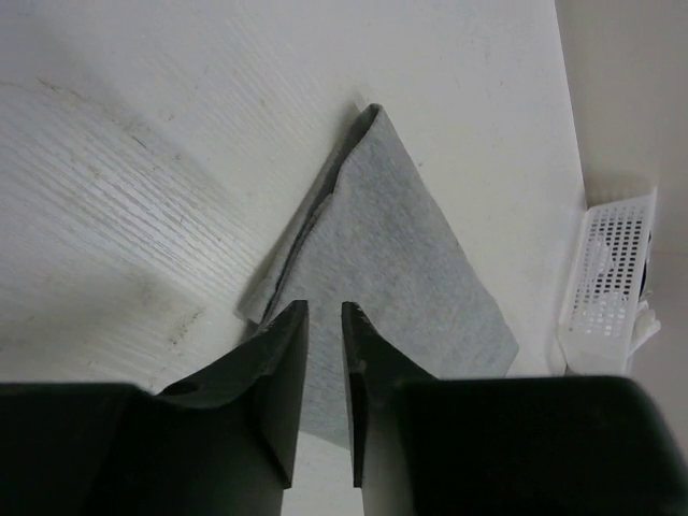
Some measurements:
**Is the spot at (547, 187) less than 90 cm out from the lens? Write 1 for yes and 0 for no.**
1

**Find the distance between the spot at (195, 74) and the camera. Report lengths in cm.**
16.1 cm

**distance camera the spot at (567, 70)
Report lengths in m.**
0.607 m

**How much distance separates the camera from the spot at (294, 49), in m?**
0.197 m

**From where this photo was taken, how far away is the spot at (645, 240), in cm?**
69.4 cm

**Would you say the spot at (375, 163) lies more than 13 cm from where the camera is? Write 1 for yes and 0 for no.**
1

